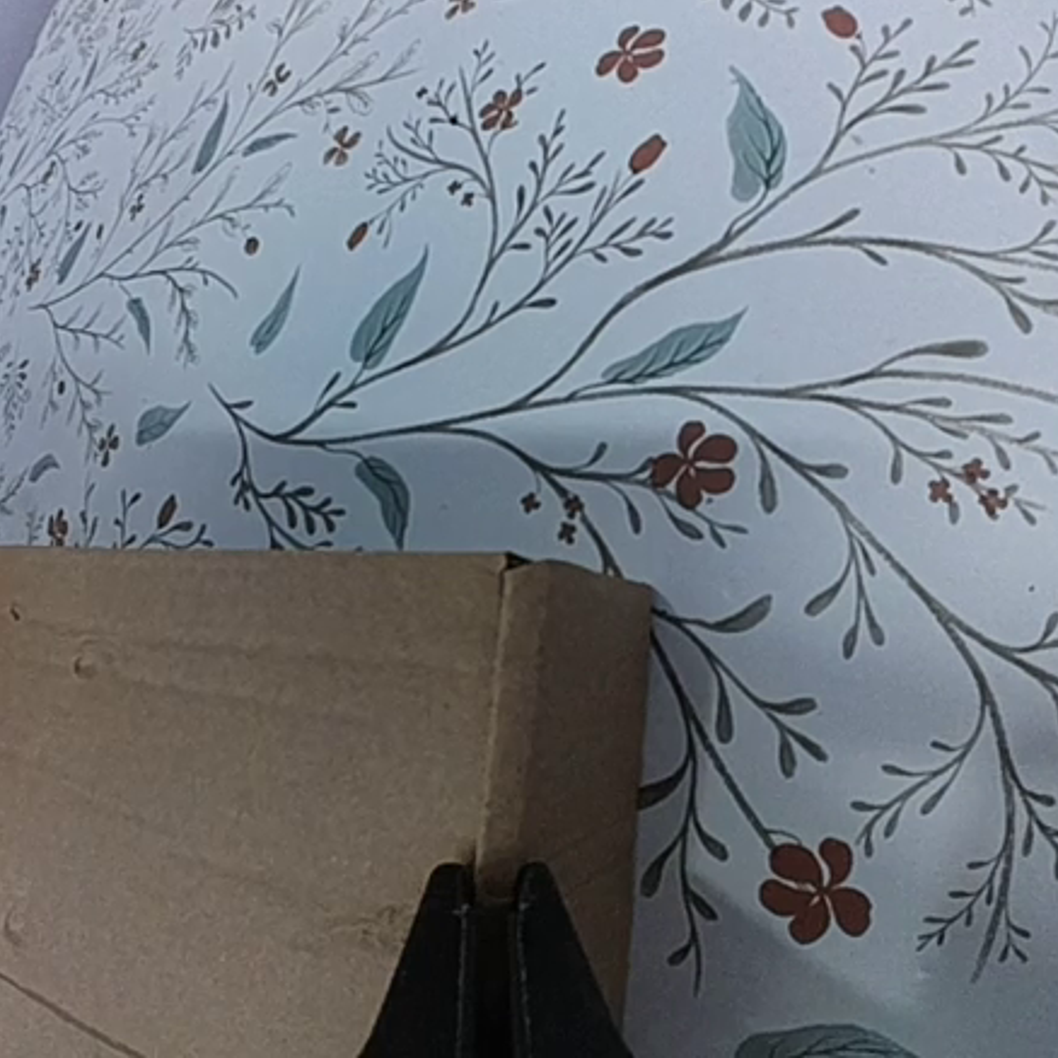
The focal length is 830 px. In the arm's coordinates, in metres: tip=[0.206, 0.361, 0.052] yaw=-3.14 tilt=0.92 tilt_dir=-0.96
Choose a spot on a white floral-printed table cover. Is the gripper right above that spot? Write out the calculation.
White floral-printed table cover: pixel (764, 259)
Spot straight below the gripper: (632, 848)
Gap right in the image ≈ 0.030 m
Gap up in the image ≈ 0.098 m
Image right, in the arm's axes = (cos(yaw), sin(yaw)) = (cos(-3.14), sin(-3.14)) = (-1.000, -0.002)
Image up, in the arm's axes = (-sin(yaw), cos(yaw)) = (0.002, -1.000)
Move = gap right × image right + gap up × image up = 0.030 × (-1.000, -0.002) + 0.098 × (0.002, -1.000) = (-0.030, -0.098) m
Goal = tip + move = (0.206, 0.361) + (-0.030, -0.098) = (0.176, 0.263) m
Length of the move = √((-0.030)² + (-0.098)²) = 0.102 m
Lined up (within 0.02 m)? 0.102 ≥ 0.02, so no
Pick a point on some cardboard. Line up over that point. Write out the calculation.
Cardboard: pixel (179, 779)
Spot straight below the gripper: (632, 848)
Gap right in the image ≈ -0.047 m
Gap up in the image ≈ 0.012 m
Image right, in the arm's axes = (cos(yaw), sin(yaw)) = (cos(-3.14), sin(-3.14)) = (-1.000, -0.002)
Image up, in the arm's axes = (-sin(yaw), cos(yaw)) = (0.002, -1.000)
Move = gap right × image right + gap up × image up = -0.047 × (-1.000, -0.002) + 0.012 × (0.002, -1.000) = (0.047, -0.012) m
Goal = tip + move = (0.206, 0.361) + (0.047, -0.012) = (0.253, 0.349) m
Length of the move = √(0.047² + (-0.012)²) = 0.049 m
Lined up to begin with (within 0.02 m)? 0.049 ≥ 0.02, so no
